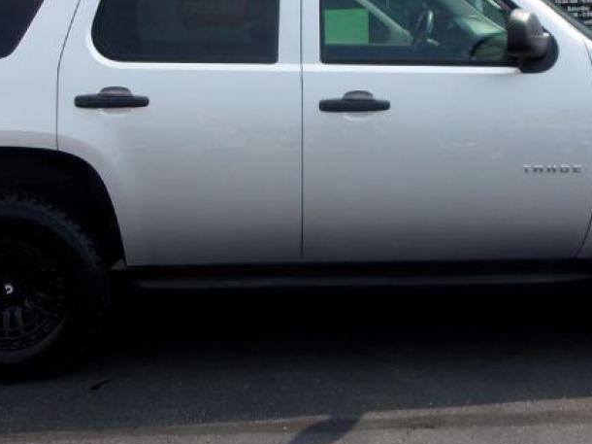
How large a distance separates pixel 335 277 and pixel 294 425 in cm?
83

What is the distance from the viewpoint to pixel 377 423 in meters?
4.93

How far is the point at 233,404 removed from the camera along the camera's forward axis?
17.0 feet

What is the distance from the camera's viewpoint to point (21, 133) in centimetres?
516

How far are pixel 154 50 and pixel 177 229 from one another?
816 mm

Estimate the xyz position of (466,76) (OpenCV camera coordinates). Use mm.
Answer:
(768, -656, 5260)

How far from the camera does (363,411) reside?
5068 mm

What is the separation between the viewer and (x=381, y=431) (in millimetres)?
4839

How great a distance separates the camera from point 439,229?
536cm

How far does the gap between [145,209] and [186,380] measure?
841mm

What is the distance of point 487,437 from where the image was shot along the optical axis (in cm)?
476

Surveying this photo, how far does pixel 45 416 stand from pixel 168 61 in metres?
1.63

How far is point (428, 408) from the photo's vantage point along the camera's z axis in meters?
5.09

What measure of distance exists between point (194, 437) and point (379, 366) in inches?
45.9

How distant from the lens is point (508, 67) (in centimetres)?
528

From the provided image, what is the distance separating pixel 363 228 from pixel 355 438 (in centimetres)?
101

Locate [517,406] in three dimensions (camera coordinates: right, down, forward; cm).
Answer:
(95, 79, 510)

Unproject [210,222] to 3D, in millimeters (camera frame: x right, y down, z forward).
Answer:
(-387, 3, 5310)
